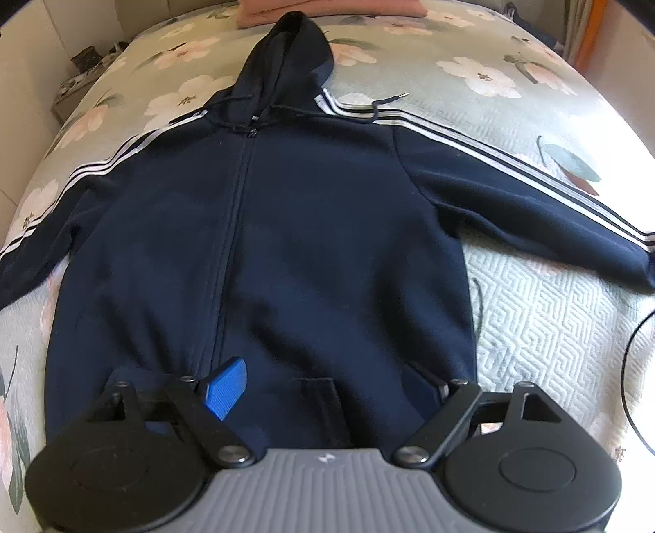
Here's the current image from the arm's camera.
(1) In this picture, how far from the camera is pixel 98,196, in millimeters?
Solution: ~358 millimeters
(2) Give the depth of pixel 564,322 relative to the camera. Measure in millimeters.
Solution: ~275 millimeters
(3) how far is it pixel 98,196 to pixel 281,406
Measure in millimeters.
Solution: ~404 millimeters
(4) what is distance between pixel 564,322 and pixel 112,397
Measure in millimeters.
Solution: ~400 millimeters
